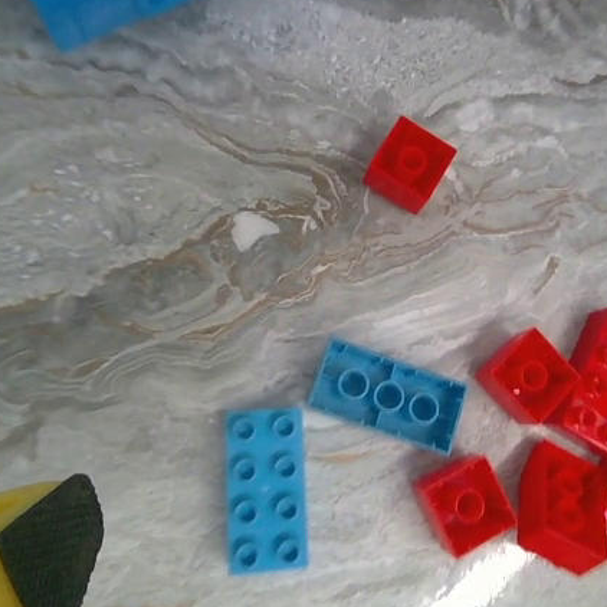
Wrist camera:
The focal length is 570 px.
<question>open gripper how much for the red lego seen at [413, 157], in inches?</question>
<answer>1.3</answer>
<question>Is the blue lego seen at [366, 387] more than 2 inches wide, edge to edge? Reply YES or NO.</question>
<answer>NO.</answer>
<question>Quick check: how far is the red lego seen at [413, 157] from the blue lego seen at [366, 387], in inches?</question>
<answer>4.3</answer>
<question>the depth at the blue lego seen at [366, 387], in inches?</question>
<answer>9.5</answer>
